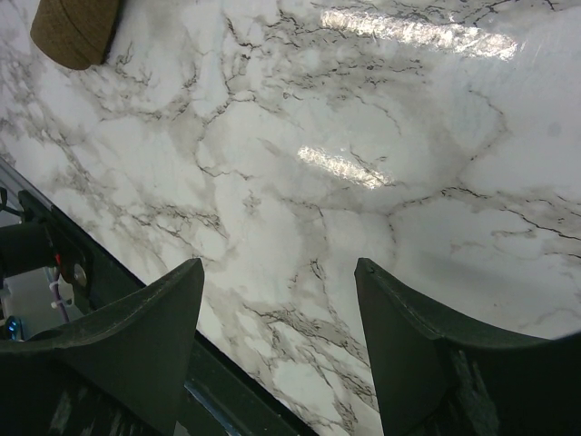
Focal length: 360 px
How far must the arm move sideways so the gripper is aligned with the woven roll? Use a full sentence.
The TCP must translate sideways to align with the woven roll, by 15.3 cm to the left.

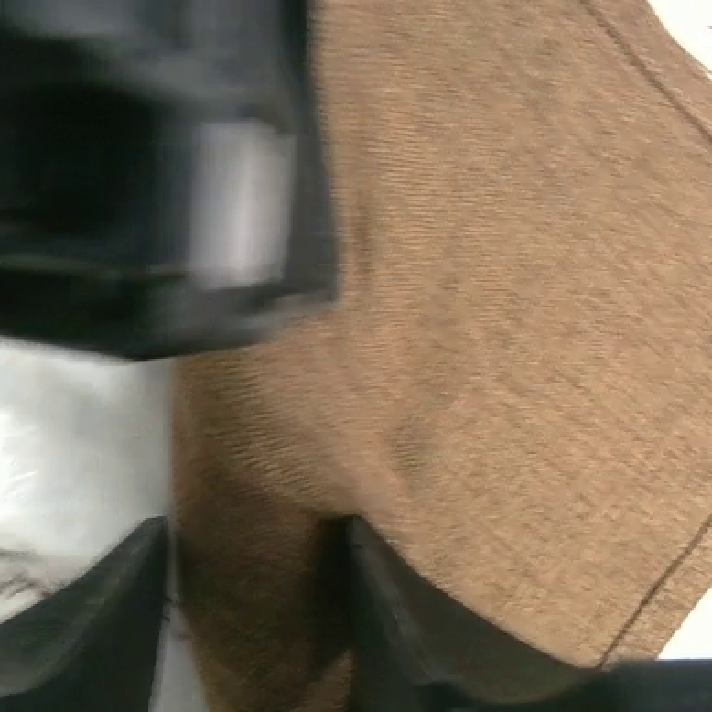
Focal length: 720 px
How far must the arm move sideways so the gripper is aligned with the cloth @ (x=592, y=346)? Use a full sentence.
The TCP must translate sideways to align with the cloth, by 7.8 cm to the right.

